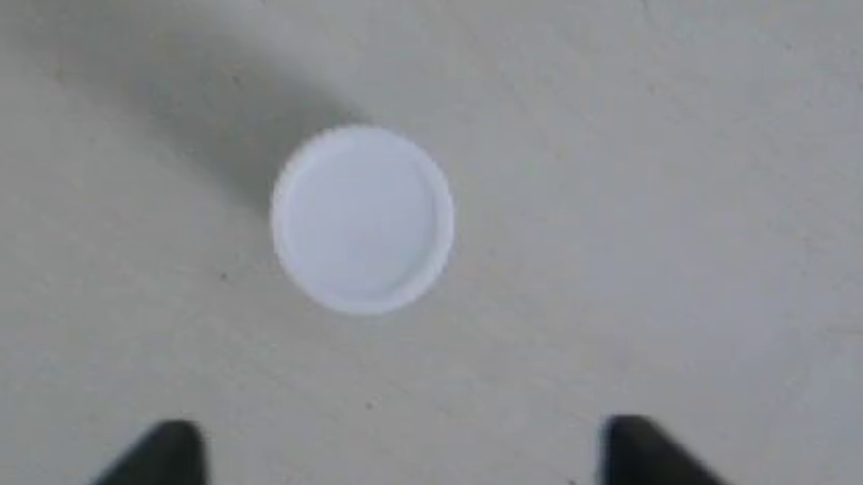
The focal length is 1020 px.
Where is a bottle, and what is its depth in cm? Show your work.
Location: (362, 218)
Edges: (363, 125), (363, 314)
Size in pixels = 314 − 125 = 189 px
Actual size ≈ 3.7 cm
Distance = focal length × actual size ÷ size in pixels = 1020 × 3.7 ÷ 189 = 20.0 cm
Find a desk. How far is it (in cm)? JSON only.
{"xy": [789, 73], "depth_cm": 26.6}
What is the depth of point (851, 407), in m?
0.269
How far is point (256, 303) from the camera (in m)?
0.267
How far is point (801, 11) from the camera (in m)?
0.266
